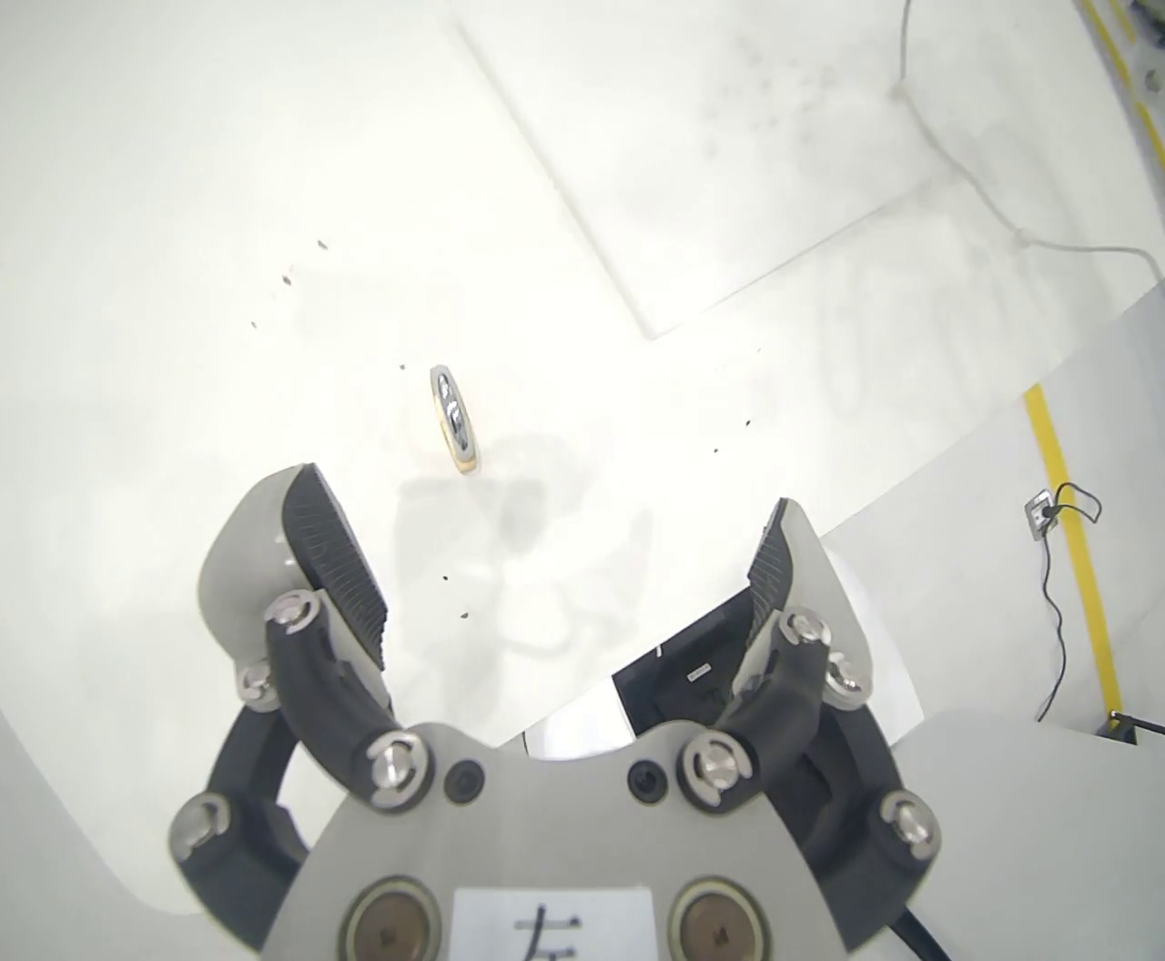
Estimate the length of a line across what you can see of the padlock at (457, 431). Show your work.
True size: about 5.3 cm
Edge pixels: (436, 366), (471, 472)
Apparent size = sqrt((471 - 436)^2 + (472 - 366)^2) = 112 px
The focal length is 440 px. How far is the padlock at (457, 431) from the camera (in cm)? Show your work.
Depth = focal length * true size / apparent size = 440 * 5.3 / 112 = 20.8 cm
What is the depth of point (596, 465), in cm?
23.2
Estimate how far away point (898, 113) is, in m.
0.274
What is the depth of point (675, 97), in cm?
23.7
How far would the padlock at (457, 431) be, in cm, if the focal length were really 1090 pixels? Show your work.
Depth = focal length * true size / apparent size = 1090 * 5.3 / 112 = 51.6 cm
